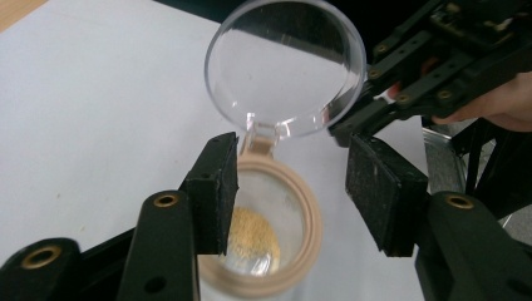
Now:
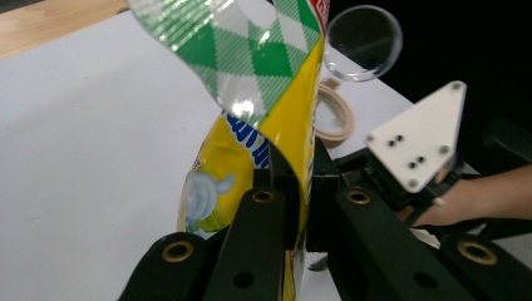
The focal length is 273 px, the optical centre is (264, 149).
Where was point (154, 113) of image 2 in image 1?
out of view
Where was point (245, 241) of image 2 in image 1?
on the gripper
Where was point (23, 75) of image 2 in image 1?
out of view
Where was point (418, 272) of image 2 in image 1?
on the gripper
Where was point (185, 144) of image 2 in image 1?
out of view
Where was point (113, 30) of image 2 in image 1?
out of view
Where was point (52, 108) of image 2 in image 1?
out of view
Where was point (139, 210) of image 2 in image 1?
out of view
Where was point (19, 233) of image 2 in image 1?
out of view
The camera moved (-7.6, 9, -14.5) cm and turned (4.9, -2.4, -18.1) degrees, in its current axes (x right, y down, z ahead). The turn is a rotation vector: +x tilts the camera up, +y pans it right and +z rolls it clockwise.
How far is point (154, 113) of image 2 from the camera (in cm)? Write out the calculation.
Match in image 1: out of view, so can't triangulate
Depth ≈ 32.5 cm
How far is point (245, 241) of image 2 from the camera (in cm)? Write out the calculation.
Match in image 1: it moves with the camera, so can't triangulate
Depth ≈ 5.9 cm
